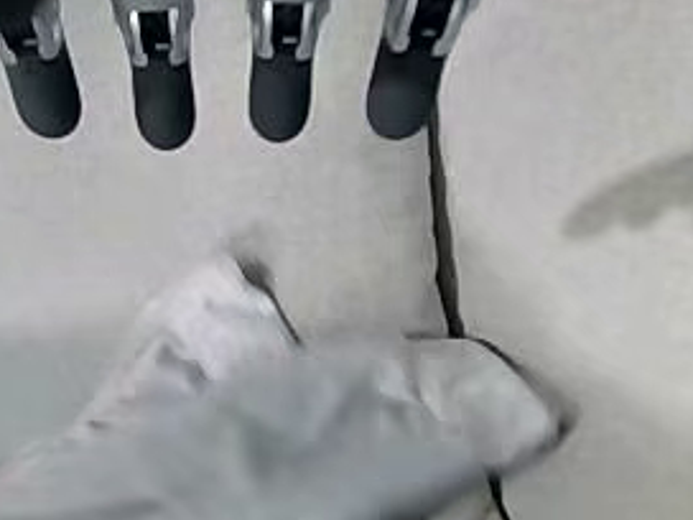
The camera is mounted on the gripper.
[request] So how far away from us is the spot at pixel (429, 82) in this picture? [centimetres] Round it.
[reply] 17
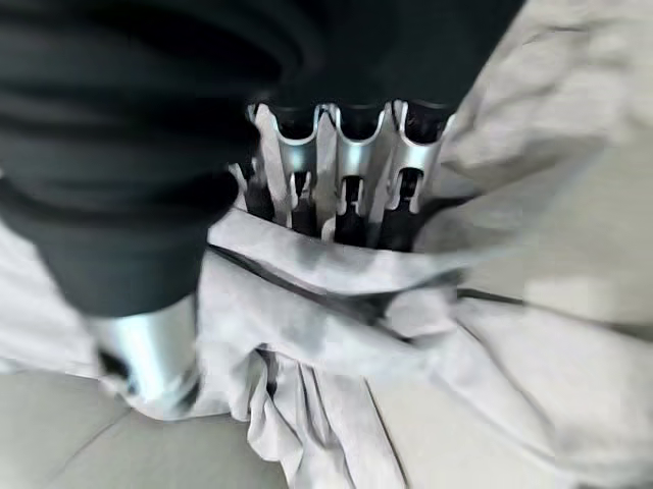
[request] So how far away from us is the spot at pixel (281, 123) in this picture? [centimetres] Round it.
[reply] 11
